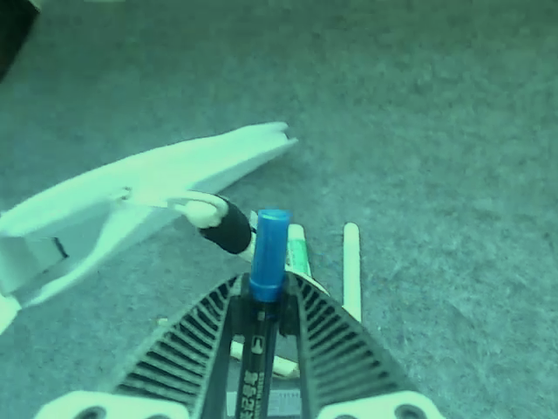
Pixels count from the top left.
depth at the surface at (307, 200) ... 33.1 cm.
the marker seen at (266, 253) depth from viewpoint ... 12.1 cm.
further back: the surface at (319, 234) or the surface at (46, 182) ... The surface at (46, 182).
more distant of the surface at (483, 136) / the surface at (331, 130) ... The surface at (331, 130).
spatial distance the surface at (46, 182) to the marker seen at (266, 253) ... 44.8 cm.
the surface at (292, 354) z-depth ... 28.7 cm.
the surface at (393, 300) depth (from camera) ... 27.7 cm.
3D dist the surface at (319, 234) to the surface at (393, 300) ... 7.7 cm.
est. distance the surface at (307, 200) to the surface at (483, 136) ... 14.4 cm.
